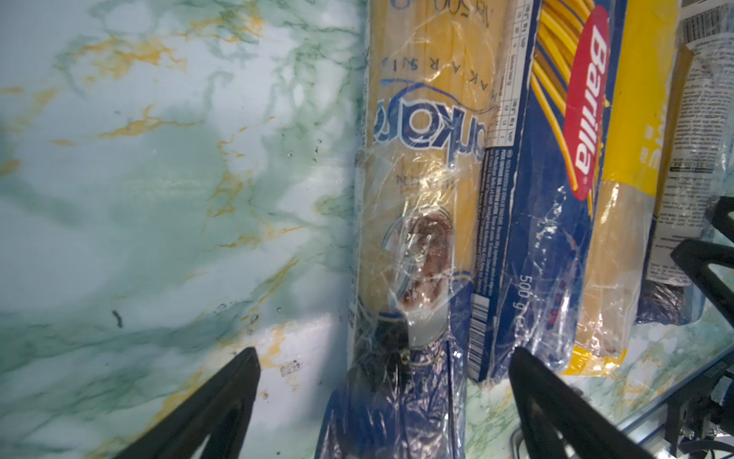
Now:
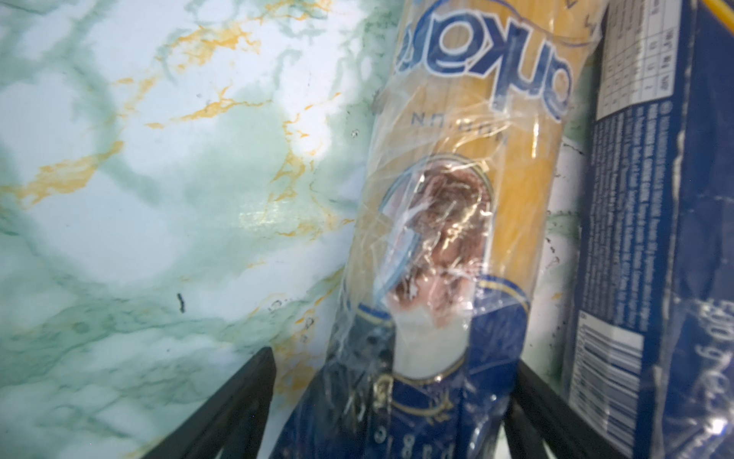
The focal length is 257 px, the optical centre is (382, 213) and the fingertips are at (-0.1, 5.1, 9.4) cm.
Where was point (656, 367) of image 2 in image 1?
[494, 317]
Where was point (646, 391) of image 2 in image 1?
[489, 331]
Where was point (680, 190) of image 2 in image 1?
[512, 209]
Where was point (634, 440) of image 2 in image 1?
[481, 360]
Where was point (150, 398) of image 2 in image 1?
[90, 411]
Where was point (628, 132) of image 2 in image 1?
[490, 166]
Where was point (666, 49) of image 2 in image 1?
[512, 112]
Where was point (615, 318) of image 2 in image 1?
[476, 289]
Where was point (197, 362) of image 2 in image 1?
[141, 369]
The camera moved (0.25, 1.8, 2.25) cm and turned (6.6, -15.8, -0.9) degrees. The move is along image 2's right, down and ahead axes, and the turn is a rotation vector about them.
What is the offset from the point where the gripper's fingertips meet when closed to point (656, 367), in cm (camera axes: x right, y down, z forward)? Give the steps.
Same point in image 1: (494, 317)
Lens distortion: small
Without the rotation = (494, 317) rotated by (-6.6, 15.8, 0.9) degrees = (602, 381)
Shift in x = 602 − 656 = -54 px
Pixels from centre = 602 − 382 = 220 px
Depth = (focal length × move right − pixels from centre × move ahead) / shift = (257 × 0.25 − 220 × 2.25) / (-54) = (64.25 − 495) / (-54) = -430.75 / (-54) = 8.0 cm
Right of the camera ≈ 8.5 cm
Down from the camera ≈ 4.5 cm
From the fingertips = (right, down, depth) − fingertips = (8.5, 4.5, 8.0) − (-0.1, 5.1, 9.4) = (8.6, -0.6, -1.4) cm
Would closing now pinch that exact spot? no
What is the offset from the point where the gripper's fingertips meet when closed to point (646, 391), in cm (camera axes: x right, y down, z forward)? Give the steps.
Same point in image 1: (489, 331)
Lens distortion: small
Without the rotation = (489, 331) rotated by (-6.6, 15.8, 0.9) degrees = (595, 399)
Shift in x = 595 − 646 = -51 px
Pixels from centre = 595 − 382 = 213 px
Depth = (focal length × move right − pixels from centre × move ahead) / shift = (257 × 0.25 − 213 × 2.25) / (-51) = (64.25 − 479.25) / (-51) = -415 / (-51) = 8.1 cm
Right of the camera ≈ 8.3 cm
Down from the camera ≈ 5.3 cm
From the fingertips = (right, down, depth) − fingertips = (8.3, 5.3, 8.1) − (-0.1, 5.1, 9.4) = (8.4, 0.2, -1.3) cm
Would closing now pinch that exact spot? no
